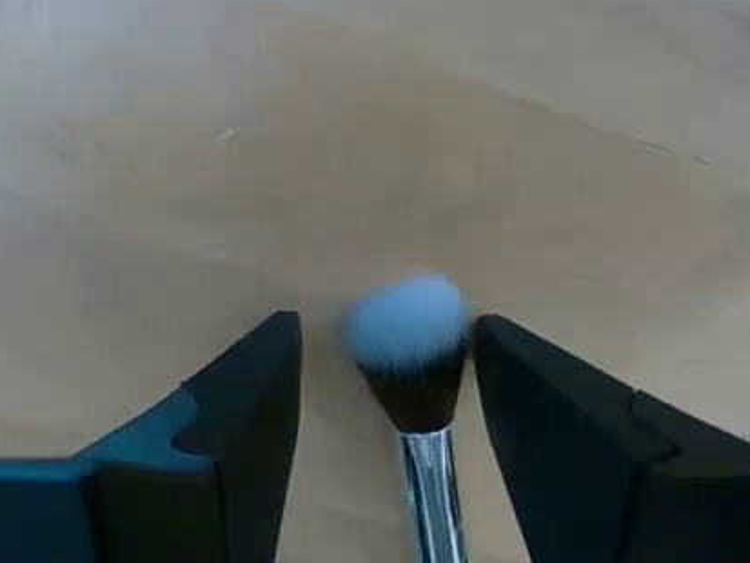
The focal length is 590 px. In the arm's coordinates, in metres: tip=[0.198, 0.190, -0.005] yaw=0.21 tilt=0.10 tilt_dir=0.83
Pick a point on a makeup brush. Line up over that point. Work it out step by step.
Makeup brush: at (407, 327)
Going straight down, the gripper lands at: (399, 343)
Gap right in the picture: about 0.001 m
Gap up in the picture: about 0.004 m
Picture right, in the arm's axes = (cos(yaw), sin(yaw)) = (cos(0.21), sin(0.21)) = (0.978, 0.208)
Picture up, in the arm's axes = (-sin(yaw), cos(yaw)) = (-0.208, 0.978)
Move = gap right * picture right + gap up * picture up = 0.001 * (0.978, 0.208) + 0.004 * (-0.208, 0.978) = (0.000, 0.004) m
Target = tip + move = (0.198, 0.190) + (0.000, 0.004) = (0.198, 0.194) m
Distance to move = sqrt(0.000^2 + 0.004^2) = 0.004 m
Lined up already (within 0.02 m)? 0.004 < 0.02, so yes
